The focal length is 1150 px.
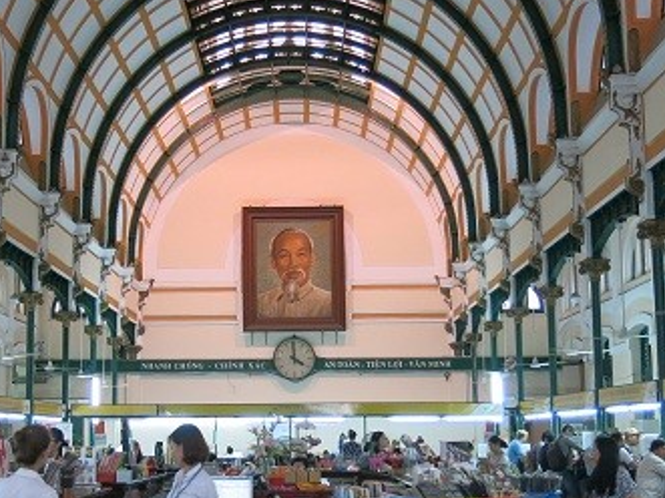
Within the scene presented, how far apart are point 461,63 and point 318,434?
16161mm

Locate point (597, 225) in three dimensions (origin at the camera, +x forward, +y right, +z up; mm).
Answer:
(21814, 4890, 426)

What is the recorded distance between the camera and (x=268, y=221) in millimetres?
44084

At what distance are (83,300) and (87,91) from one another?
257 inches

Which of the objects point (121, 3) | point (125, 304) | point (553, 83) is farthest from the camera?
point (125, 304)

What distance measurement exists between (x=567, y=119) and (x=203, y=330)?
2416cm

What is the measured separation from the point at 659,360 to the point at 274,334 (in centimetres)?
2765

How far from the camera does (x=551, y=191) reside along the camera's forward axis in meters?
25.5

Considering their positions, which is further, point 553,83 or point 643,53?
point 553,83

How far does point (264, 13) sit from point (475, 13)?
8.38 meters

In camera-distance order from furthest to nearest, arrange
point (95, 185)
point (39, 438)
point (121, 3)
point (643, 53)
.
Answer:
point (95, 185) > point (121, 3) > point (643, 53) > point (39, 438)

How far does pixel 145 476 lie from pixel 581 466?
7.14m

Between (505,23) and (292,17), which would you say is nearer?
(505,23)

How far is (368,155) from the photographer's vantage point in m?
45.4

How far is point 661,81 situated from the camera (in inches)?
704

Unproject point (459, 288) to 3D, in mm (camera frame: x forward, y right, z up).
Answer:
(41883, 4522, -1411)

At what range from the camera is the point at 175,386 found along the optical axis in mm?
42862

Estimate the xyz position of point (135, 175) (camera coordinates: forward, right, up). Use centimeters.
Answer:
(4111, -709, 265)

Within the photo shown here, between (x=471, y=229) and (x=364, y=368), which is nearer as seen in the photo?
(x=471, y=229)

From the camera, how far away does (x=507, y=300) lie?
111 feet

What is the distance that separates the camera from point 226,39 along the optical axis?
3641 centimetres

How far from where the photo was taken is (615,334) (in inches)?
831

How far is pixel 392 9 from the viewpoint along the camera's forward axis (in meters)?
32.5
